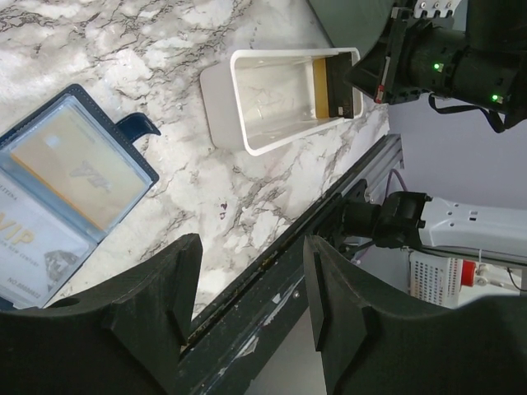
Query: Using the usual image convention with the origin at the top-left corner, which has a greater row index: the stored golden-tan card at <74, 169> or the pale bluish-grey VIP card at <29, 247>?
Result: the pale bluish-grey VIP card
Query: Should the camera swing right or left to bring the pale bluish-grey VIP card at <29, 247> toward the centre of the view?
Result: left
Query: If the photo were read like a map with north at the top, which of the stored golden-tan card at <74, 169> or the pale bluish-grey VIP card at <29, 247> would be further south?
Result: the pale bluish-grey VIP card
